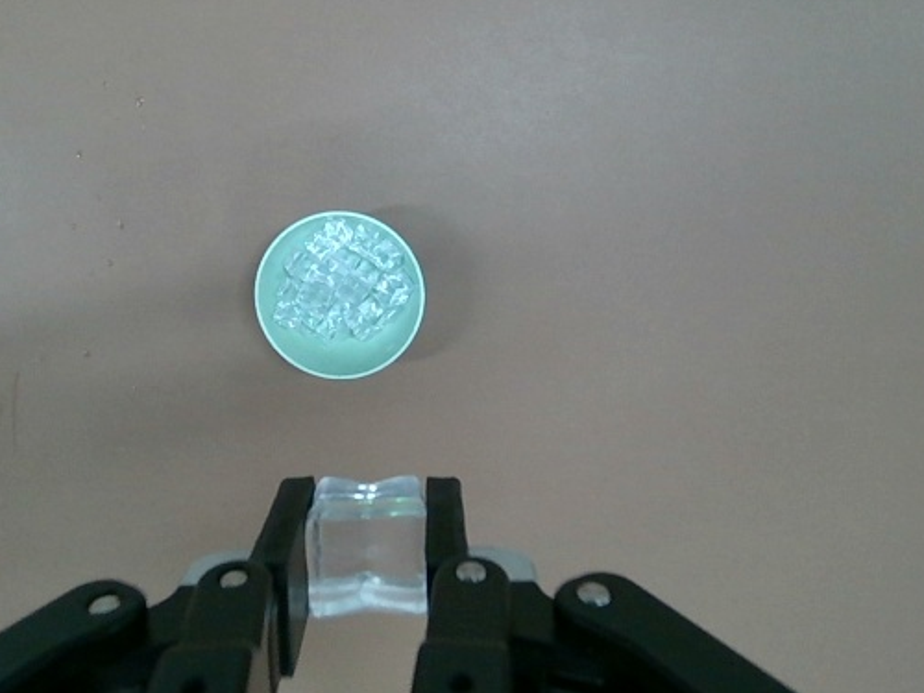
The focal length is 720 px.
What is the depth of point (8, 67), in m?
0.595
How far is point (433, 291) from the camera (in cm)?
61.1
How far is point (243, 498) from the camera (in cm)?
63.5
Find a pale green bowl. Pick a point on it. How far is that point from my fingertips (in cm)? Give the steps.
Where the fingertips would meet: pixel (369, 516), depth ≈ 16.4 cm
Pale green bowl: pixel (344, 359), depth ≈ 59.0 cm
Forward = object depth - fingertip depth = 59.0 - 16.4 = 42.6 cm
Right of the fingertips ≈ -4.8 cm
Down from the fingertips ≈ 2.5 cm
Straight-line distance = sqrt(forward^2 + right^2 + down^2) = sqrt(42.6^2 + (-4.8)^2 + 2.5^2) = 42.9 cm
